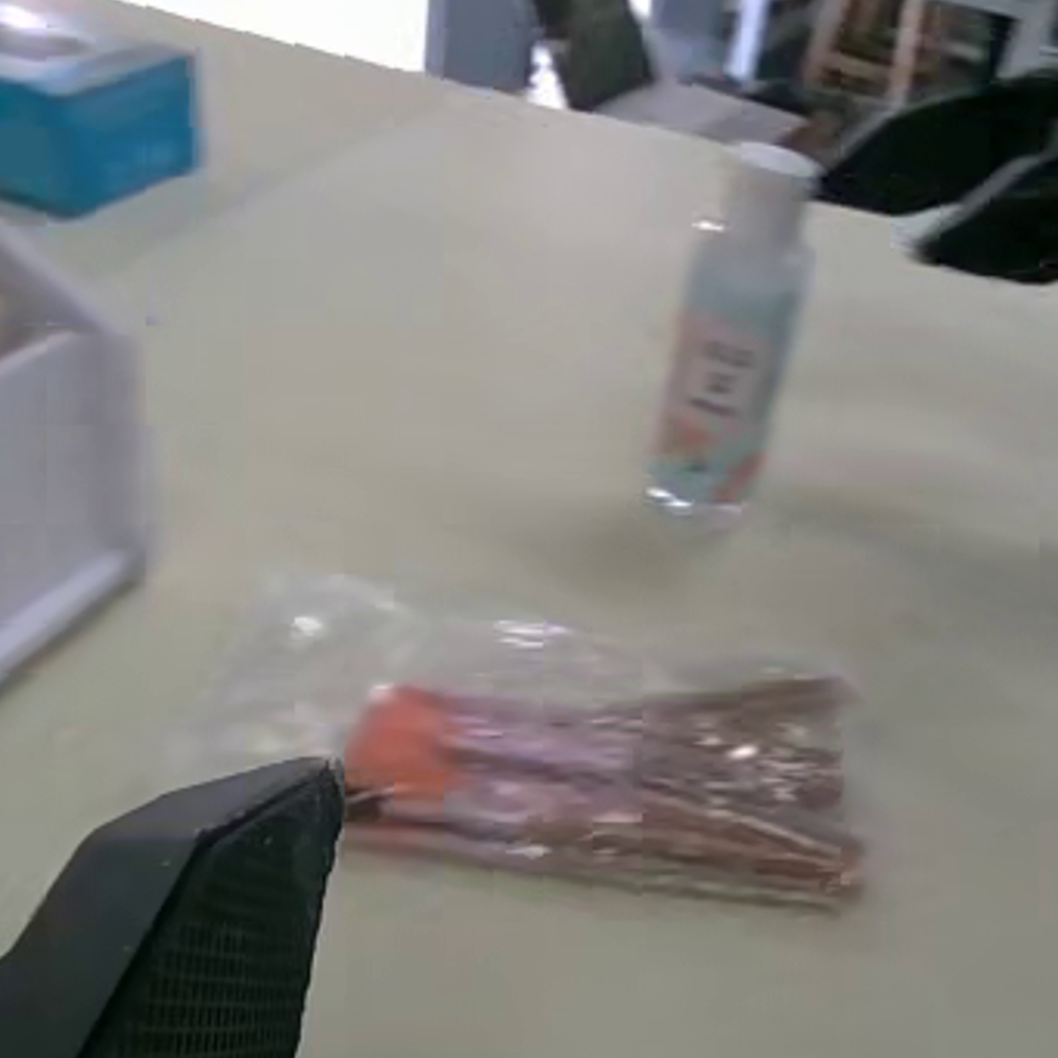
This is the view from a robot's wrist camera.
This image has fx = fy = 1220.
the white cap @ (771, 190) grasp width = 0.8 inches
the white-capped bottle @ (749, 268) grasp width = 1.2 inches
the white-capped bottle @ (749, 268) real-world length = 4.1 inches
the white cap @ (771, 190) distance to camera = 12.2 inches
Euclidean the white-capped bottle @ (749, 268)–the white cap @ (771, 190) = 0.8 inches
